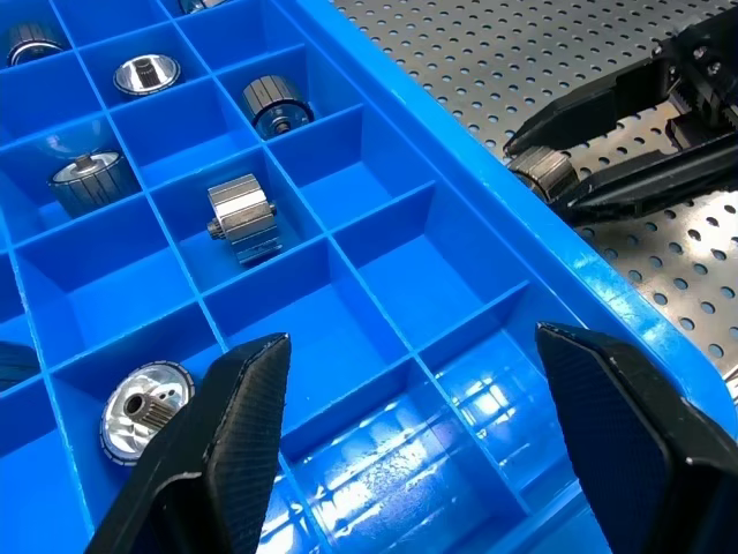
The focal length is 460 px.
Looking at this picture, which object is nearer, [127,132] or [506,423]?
[506,423]

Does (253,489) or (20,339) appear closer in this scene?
(253,489)

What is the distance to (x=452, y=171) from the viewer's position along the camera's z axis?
0.172 meters

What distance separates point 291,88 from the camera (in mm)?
222

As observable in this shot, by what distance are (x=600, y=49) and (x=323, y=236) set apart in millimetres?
270

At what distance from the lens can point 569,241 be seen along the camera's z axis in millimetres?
148

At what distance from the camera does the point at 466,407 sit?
0.577 ft

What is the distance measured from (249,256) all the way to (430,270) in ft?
0.262

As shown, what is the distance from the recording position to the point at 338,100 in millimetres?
232

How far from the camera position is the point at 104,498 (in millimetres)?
134

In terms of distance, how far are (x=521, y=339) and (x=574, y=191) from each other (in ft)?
0.225

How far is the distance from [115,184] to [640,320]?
0.211 m

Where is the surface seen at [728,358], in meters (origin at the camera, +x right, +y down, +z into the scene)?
(0.163, 0.034, 0.201)

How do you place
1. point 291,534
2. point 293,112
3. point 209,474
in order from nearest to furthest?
point 209,474
point 291,534
point 293,112

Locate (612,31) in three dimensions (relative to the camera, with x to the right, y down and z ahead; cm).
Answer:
(17.9, -18.2, 32.4)

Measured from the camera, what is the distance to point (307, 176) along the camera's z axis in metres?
0.225

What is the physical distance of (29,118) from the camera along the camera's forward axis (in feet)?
0.773

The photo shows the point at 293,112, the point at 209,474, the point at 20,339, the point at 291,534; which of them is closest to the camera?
the point at 209,474

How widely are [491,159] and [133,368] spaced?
0.501 feet

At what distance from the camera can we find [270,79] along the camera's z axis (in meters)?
0.221

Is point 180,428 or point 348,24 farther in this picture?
point 348,24

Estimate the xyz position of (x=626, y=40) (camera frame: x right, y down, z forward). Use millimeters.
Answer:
(186, -172, 319)

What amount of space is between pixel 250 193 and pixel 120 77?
4.63 inches
